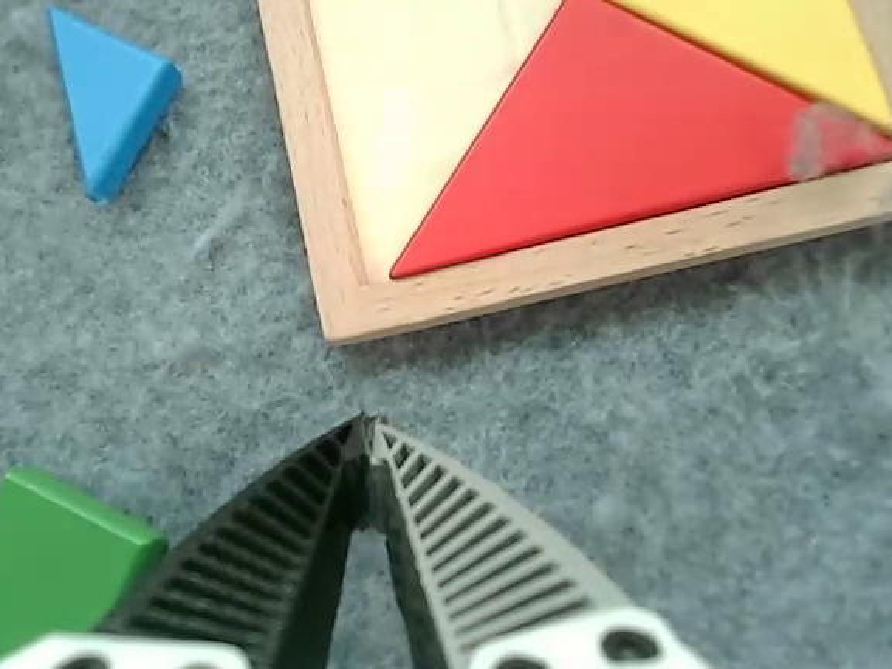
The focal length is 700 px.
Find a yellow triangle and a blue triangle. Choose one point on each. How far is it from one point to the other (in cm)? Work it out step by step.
Yellow triangle: at (734, 16), depth ≈ 13.1 cm
Blue triangle: at (112, 93), depth ≈ 15.0 cm
Difference across the image ≈ 12.4 cm
Depth difference = 15.0 - 13.1 = 1.9 cm
Distance = √(difference across the image² + depth difference²) = √(12.4² + 1.9²) = 12.5 cm
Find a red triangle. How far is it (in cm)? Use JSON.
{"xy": [626, 135], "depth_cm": 13.1}
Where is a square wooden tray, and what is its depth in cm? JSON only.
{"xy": [319, 195], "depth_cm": 14.0}
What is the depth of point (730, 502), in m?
0.127
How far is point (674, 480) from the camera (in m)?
0.129
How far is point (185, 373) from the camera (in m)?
0.147
